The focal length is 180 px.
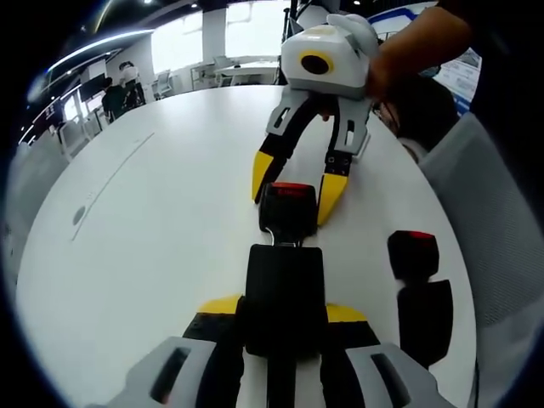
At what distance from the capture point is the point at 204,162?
0.731 ft

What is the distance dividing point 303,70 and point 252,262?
161mm

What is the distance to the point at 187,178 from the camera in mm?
203

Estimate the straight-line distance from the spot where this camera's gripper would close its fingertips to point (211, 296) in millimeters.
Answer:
58

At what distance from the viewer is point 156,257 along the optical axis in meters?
0.14

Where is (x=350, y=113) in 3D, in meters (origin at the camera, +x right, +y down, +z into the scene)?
(0.069, -0.099, 0.143)

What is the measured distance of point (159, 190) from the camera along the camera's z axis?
188 millimetres

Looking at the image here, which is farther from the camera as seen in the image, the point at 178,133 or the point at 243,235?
the point at 178,133

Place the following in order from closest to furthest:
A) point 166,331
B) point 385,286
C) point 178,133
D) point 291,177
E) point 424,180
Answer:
point 166,331 → point 385,286 → point 291,177 → point 424,180 → point 178,133

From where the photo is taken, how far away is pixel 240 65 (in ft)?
4.63

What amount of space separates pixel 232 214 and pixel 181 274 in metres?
0.08

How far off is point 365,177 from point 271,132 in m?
0.14

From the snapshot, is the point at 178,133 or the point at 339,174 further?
the point at 178,133

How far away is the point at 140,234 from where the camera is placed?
15.0cm

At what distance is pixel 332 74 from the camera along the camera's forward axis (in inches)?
4.37

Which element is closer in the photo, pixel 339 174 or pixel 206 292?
pixel 206 292

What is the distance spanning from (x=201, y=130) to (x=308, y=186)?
25.1cm

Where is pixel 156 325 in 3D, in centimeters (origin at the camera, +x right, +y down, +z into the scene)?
(-10.0, 8.9, 10.2)

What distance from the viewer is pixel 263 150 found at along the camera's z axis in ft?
0.56

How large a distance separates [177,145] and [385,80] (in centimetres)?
31.6

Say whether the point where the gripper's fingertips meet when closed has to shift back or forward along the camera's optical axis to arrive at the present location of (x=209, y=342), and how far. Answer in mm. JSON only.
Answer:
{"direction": "back", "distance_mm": 57}

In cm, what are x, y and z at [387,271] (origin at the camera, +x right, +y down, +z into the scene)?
(10.3, 5.3, 14.4)

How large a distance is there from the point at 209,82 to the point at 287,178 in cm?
403.5

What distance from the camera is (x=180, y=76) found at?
254.8 centimetres

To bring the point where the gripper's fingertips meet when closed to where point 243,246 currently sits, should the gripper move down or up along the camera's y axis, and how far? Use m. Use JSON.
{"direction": "up", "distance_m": 0.032}

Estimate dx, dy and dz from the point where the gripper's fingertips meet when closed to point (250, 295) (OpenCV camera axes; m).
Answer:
(-0.021, -0.011, -0.016)

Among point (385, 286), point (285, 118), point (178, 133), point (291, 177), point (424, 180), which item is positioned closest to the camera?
point (385, 286)
